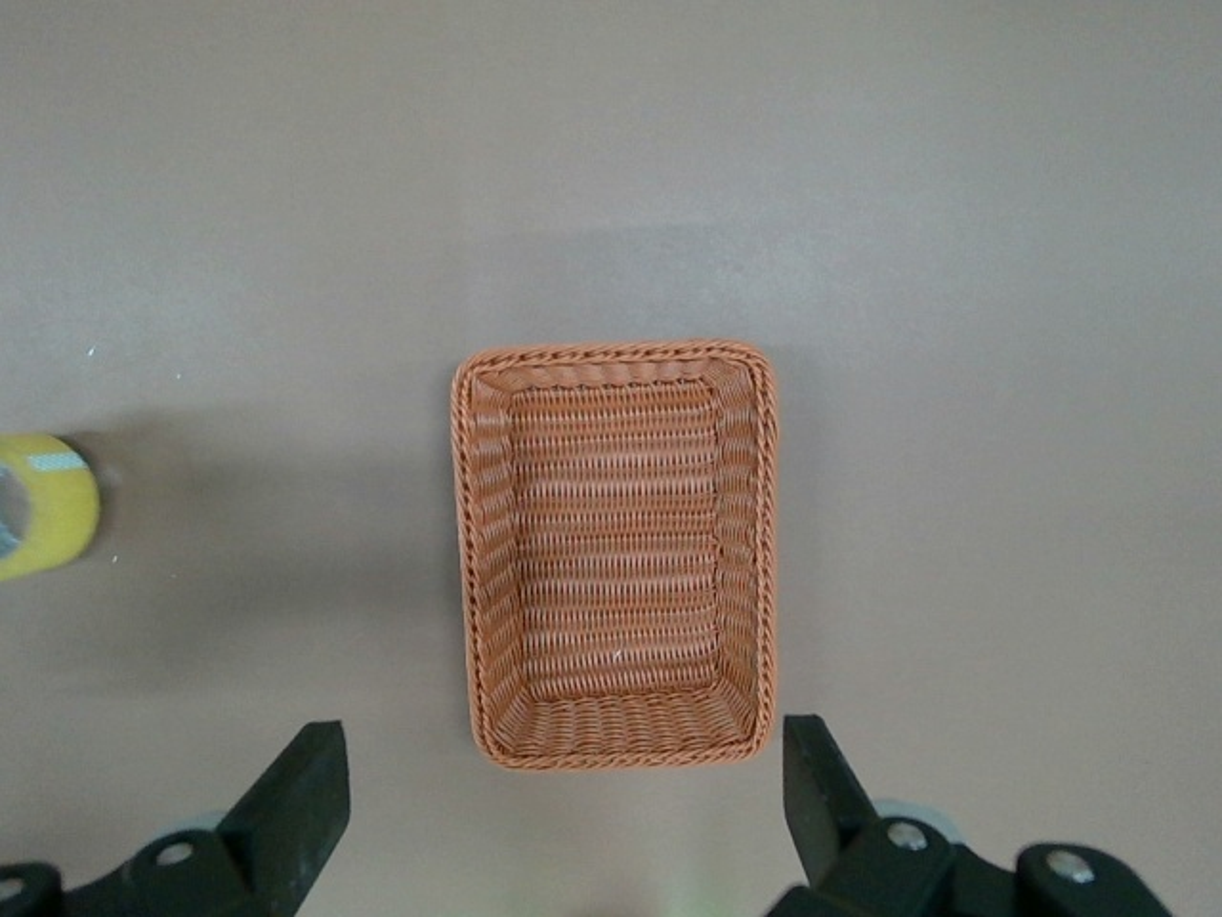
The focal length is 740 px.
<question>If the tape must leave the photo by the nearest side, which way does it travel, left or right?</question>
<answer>Left</answer>
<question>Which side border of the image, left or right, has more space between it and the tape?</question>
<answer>Right</answer>
